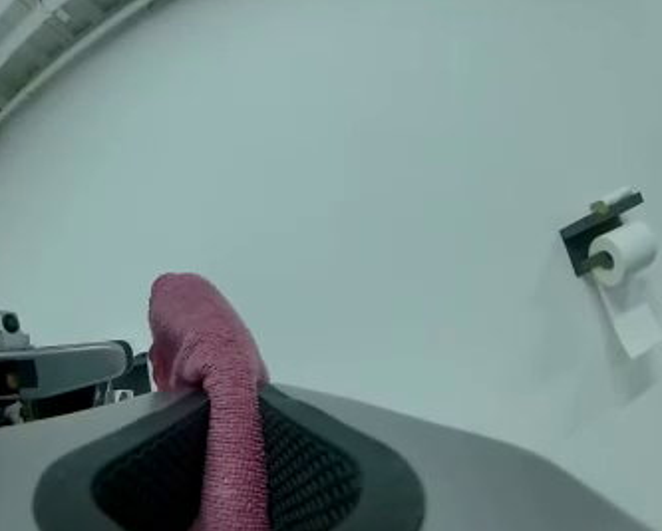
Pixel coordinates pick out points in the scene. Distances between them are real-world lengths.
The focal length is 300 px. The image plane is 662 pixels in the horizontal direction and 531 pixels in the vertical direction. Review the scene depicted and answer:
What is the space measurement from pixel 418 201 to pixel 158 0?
1.420m

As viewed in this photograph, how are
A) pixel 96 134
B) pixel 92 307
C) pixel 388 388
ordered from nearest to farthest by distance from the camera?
pixel 388 388
pixel 92 307
pixel 96 134

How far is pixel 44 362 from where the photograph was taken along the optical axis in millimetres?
129

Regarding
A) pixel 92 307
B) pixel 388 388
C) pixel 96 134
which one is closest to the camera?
pixel 388 388

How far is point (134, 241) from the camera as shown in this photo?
2.275 ft

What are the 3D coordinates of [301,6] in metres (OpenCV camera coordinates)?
(-0.040, -0.813, 0.766)

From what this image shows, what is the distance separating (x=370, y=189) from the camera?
2.108 ft

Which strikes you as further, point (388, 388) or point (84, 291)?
point (84, 291)

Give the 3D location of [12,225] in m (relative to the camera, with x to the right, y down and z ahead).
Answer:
(-1.299, -0.138, 0.787)

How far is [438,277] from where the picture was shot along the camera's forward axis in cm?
59.9

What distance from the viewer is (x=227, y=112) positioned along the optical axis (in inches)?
28.68

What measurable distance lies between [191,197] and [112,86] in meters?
0.719

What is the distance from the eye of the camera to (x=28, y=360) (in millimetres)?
120

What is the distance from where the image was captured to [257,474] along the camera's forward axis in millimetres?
87

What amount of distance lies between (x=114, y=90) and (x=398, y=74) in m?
1.016

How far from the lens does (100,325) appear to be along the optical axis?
2.167 ft

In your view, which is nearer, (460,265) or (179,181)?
(460,265)

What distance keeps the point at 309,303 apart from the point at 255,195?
0.911 ft

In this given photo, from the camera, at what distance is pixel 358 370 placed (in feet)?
1.917

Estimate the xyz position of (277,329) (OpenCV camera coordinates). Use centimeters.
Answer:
(-10.6, 13.3, 61.5)

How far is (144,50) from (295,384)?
1.281 meters

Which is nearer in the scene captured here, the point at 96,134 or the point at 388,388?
the point at 388,388

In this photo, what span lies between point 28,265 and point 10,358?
1091 mm
